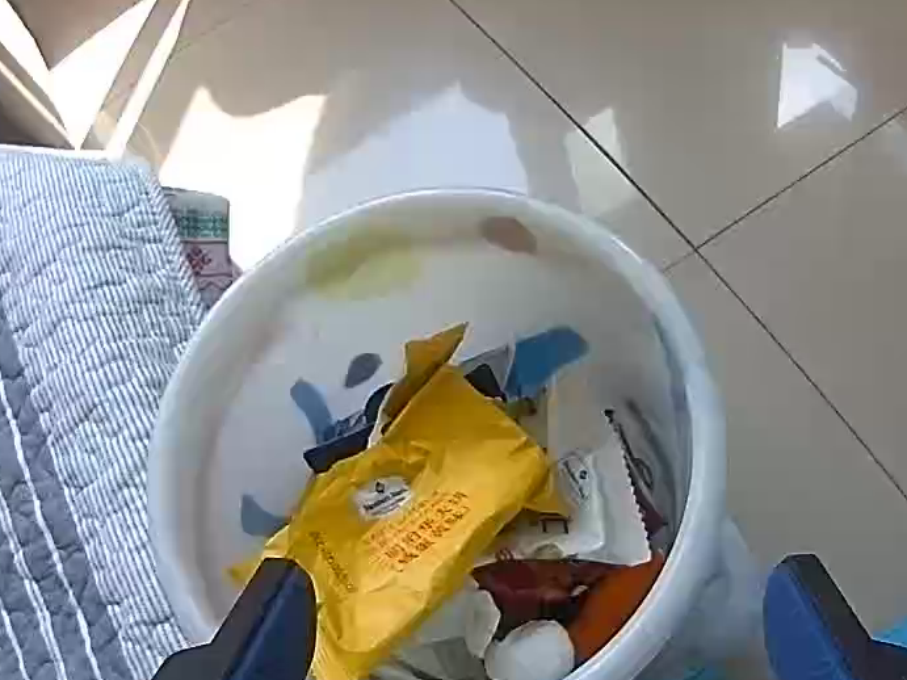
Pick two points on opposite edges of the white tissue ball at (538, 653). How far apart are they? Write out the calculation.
True size ≈ 3.3 cm
Edges: (492, 678), (569, 637)
Size in pixels = √((569 − 492)² + (678 − 637)²) = 87 px
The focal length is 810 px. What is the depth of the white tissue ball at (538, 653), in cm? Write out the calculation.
Distance = focal length × true size / size in pixels = 810 × 3.3 / 87 = 30.7 cm
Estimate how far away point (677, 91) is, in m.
0.671
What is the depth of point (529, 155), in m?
0.672
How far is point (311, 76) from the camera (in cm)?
76.7
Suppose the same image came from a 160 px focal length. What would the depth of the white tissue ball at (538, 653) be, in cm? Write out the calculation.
Distance = focal length × true size / size in pixels = 160 × 3.3 / 87 = 6.1 cm
